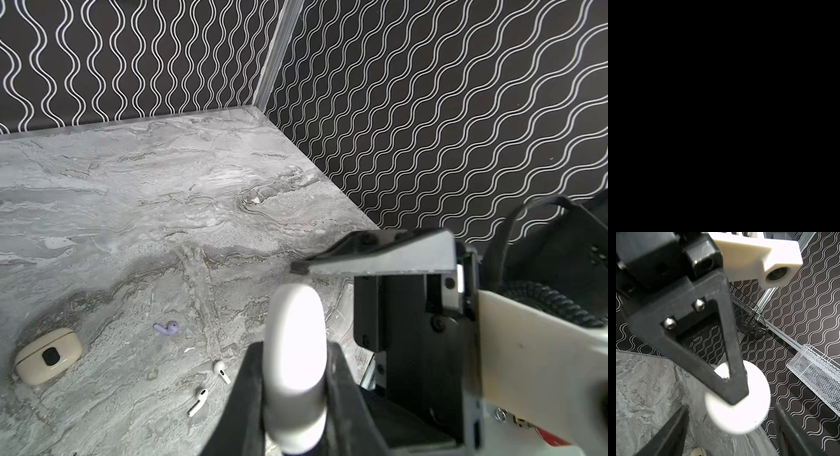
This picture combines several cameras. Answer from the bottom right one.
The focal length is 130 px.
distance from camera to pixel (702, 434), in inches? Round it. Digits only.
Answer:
17
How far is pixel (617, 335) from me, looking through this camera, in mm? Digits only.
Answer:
505
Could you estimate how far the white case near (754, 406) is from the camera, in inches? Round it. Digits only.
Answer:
3
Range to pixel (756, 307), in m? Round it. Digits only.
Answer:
0.78
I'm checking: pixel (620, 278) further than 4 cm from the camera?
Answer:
Yes.
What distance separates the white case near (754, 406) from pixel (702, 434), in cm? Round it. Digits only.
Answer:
42
